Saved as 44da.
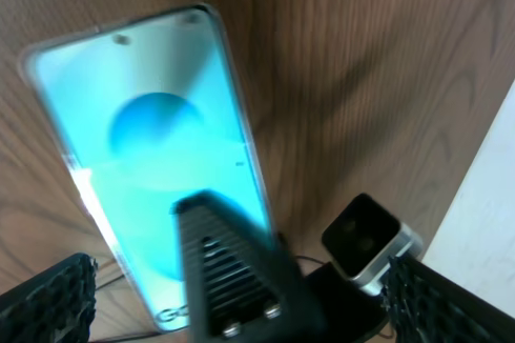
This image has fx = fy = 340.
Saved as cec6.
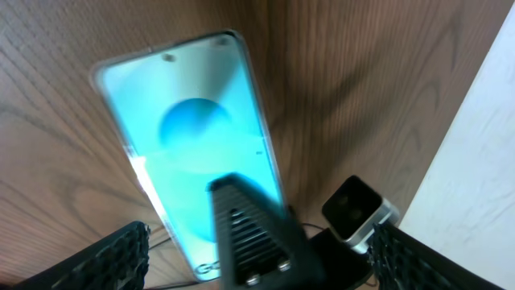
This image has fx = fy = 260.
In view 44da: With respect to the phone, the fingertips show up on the right side of the frame.
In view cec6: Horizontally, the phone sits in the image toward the left.
